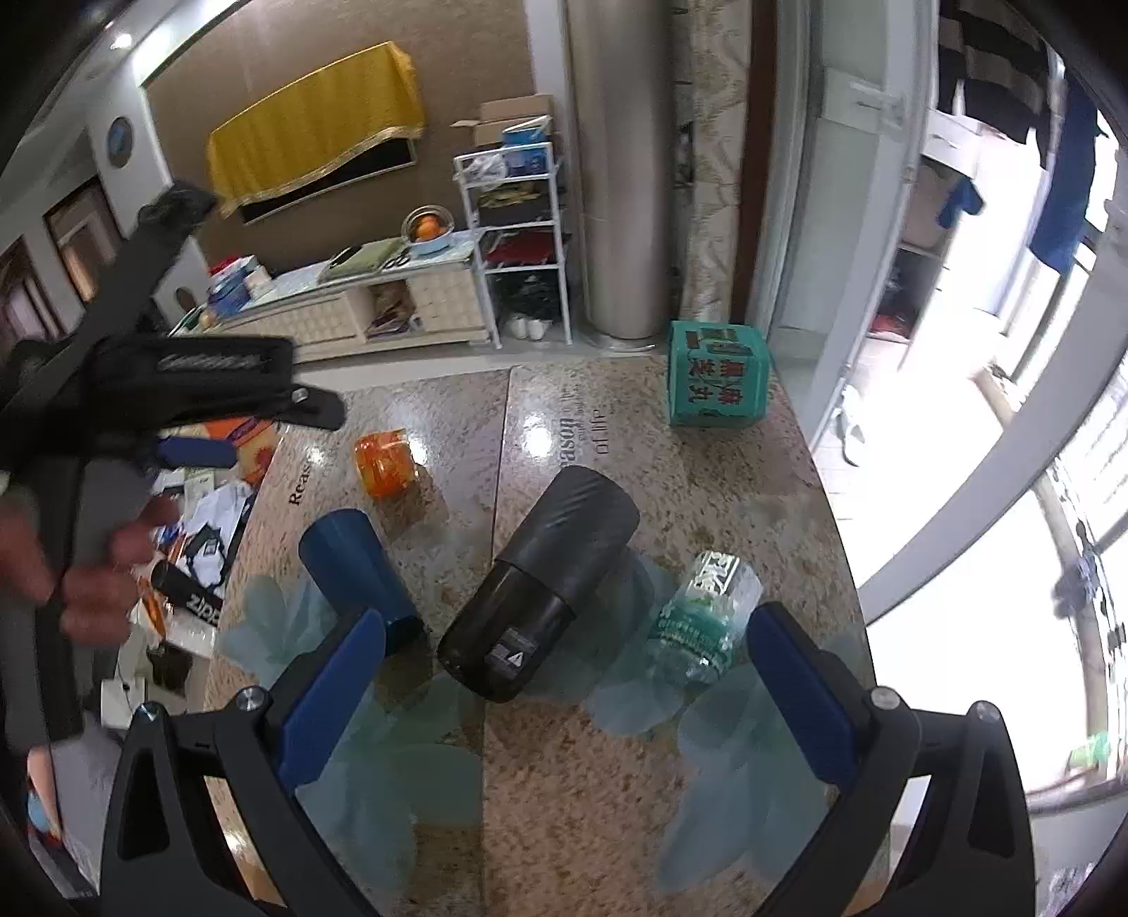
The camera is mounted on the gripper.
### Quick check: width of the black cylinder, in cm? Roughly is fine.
The black cylinder has a width of 7 centimeters.

